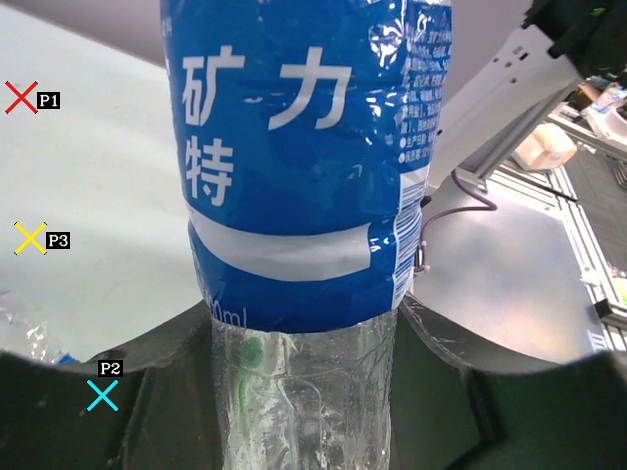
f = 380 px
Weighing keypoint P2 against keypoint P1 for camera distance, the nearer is keypoint P2.
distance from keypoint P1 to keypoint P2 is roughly 66 centimeters
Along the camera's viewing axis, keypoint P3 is 42 centimeters out.
